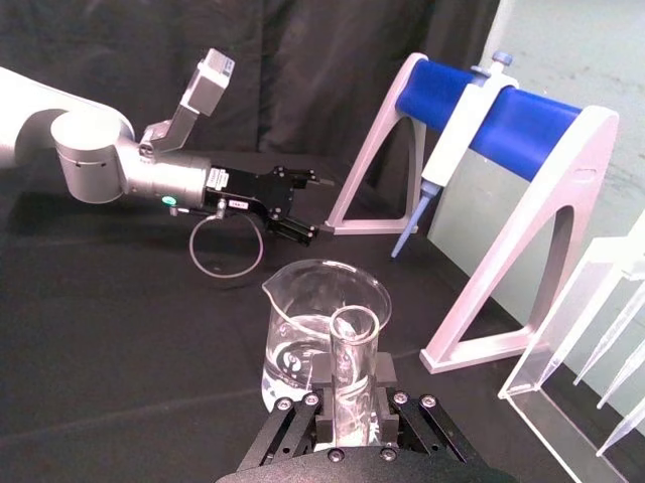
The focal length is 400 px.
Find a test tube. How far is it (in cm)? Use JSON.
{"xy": [355, 327], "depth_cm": 14.2}
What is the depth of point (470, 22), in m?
0.827
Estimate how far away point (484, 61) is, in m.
0.880
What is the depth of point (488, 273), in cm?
36.6
